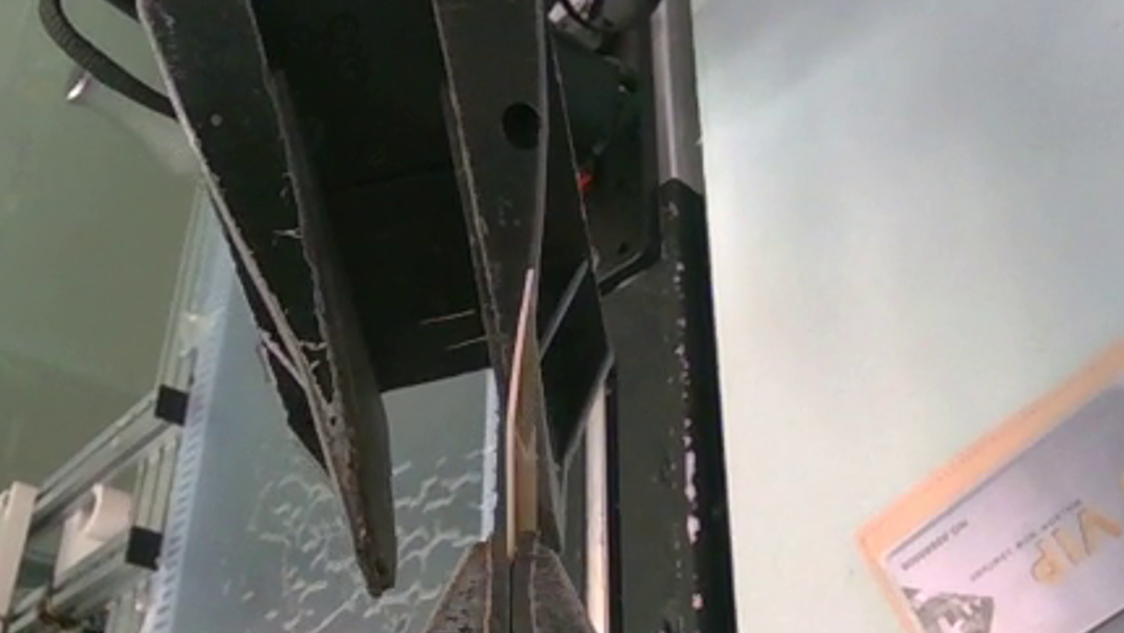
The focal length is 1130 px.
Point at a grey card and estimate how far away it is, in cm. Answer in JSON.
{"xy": [1096, 516], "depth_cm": 31.5}
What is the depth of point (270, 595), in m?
0.683
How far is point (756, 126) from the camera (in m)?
0.496
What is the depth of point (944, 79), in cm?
42.3
